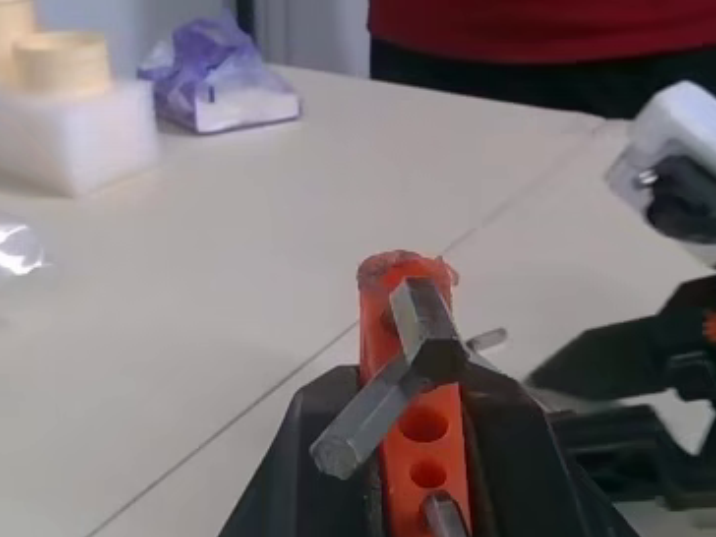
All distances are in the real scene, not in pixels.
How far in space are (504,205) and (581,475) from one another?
404mm

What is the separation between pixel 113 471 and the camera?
0.805 ft

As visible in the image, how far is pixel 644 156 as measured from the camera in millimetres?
197

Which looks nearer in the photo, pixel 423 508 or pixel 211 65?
pixel 423 508

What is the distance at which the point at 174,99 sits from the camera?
0.572 m

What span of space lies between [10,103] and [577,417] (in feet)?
1.269

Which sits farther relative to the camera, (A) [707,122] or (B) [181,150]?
(B) [181,150]

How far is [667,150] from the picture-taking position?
0.193m

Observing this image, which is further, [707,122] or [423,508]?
[707,122]

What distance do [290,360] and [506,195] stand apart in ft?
0.731

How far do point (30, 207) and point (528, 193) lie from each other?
29.7 centimetres

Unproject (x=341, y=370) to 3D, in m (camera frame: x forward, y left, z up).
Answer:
(0.088, 0.002, -0.012)

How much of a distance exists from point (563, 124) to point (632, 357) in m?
0.474

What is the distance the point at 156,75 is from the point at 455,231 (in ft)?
0.994

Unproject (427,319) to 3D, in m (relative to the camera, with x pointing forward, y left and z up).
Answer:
(0.069, -0.006, -0.005)

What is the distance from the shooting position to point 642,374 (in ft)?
0.720

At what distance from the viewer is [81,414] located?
0.272 meters

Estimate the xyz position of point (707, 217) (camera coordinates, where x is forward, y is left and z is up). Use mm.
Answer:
(181, -80, 11)

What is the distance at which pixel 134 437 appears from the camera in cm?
26.1

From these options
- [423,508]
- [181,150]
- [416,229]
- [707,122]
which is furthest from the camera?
[181,150]

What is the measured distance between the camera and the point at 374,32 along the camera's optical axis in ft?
2.726

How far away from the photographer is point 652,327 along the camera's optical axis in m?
0.217

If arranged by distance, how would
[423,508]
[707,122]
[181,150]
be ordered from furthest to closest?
[181,150] > [707,122] > [423,508]
